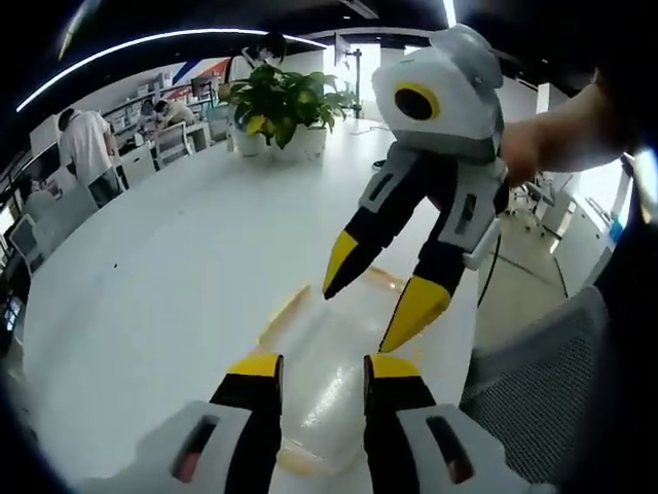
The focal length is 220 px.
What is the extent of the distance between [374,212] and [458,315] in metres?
0.203

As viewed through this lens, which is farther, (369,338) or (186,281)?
(186,281)

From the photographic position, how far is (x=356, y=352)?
215 mm

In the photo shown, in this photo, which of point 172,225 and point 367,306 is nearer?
point 367,306

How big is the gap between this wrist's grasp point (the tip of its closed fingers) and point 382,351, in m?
0.037

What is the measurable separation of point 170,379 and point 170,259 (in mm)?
218

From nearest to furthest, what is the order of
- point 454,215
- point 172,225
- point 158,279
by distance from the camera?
point 454,215
point 158,279
point 172,225

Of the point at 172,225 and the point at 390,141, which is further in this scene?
the point at 390,141

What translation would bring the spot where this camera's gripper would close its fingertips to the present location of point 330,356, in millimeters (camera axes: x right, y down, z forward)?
(7, 56, 87)

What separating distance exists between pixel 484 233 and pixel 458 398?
0.620 feet

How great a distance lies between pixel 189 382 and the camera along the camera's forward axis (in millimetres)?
173

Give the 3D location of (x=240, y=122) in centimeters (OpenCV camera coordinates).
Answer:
(-31.2, -48.0, 64.3)

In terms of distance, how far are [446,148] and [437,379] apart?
0.717 ft

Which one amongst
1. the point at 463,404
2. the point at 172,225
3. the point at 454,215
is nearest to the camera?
the point at 454,215

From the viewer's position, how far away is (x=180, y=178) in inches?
24.10

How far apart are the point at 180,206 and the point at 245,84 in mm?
399

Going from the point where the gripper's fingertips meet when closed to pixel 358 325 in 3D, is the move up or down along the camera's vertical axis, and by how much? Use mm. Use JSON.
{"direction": "down", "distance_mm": 31}

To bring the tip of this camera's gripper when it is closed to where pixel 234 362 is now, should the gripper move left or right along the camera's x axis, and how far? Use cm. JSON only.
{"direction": "left", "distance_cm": 9.5}

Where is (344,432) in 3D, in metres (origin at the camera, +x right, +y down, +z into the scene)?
(0.017, 0.163, 0.150)

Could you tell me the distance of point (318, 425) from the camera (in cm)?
15.6

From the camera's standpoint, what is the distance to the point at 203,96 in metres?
2.971

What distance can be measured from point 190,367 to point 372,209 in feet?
0.810

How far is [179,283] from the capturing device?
0.907 ft

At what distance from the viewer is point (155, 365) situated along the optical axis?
6.97 inches

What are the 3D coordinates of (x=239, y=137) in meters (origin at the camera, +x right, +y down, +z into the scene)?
(-0.329, -0.445, 0.693)

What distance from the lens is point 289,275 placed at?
0.970ft

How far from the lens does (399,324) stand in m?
0.108
